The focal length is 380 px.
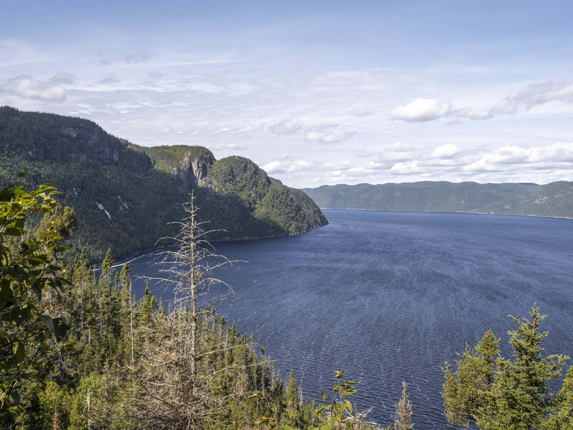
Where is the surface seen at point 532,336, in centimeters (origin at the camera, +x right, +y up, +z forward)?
(1559, -767, 2375)

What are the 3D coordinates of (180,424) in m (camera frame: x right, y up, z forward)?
(-3.04, -6.05, 11.22)

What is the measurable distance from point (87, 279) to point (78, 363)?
20958 millimetres

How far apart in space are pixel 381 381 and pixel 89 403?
50100 millimetres

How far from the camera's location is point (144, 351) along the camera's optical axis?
1303 cm

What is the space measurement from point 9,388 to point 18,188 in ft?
5.07

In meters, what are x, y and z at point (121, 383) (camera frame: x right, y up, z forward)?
(-16.50, -16.97, 39.27)

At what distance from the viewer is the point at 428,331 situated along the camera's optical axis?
2937 inches

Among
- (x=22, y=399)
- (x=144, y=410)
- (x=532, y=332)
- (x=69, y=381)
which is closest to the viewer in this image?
(x=22, y=399)

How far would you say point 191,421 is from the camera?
1122 centimetres

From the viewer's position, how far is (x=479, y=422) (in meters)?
28.5

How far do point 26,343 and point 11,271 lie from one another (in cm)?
155

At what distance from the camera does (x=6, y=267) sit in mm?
2572

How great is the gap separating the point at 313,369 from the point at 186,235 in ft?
187

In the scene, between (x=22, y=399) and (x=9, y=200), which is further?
(x=22, y=399)

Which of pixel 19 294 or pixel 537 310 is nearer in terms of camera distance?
pixel 19 294

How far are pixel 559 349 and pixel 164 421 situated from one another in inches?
2900

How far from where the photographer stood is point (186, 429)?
36.5 feet

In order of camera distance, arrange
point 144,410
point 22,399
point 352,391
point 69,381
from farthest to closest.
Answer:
1. point 69,381
2. point 144,410
3. point 352,391
4. point 22,399

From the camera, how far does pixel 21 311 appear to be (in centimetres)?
261

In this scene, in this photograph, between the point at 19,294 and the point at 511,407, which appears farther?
the point at 511,407

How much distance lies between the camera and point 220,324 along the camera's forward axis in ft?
221

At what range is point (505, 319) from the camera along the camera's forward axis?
253 ft
